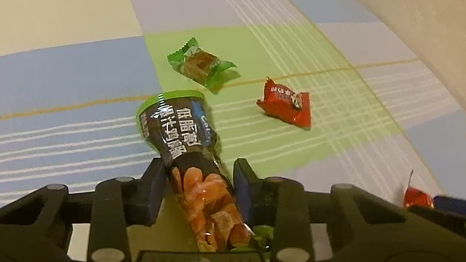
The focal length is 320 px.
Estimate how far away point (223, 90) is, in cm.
23.1
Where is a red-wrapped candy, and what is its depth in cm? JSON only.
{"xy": [285, 103], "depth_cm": 20.7}
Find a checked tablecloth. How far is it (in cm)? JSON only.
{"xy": [48, 20], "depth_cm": 26.8}
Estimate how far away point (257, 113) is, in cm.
21.9
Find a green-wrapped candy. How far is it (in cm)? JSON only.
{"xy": [201, 63], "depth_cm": 22.9}
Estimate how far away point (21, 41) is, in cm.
24.5
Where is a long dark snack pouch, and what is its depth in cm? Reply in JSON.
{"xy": [177, 122], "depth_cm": 17.2}
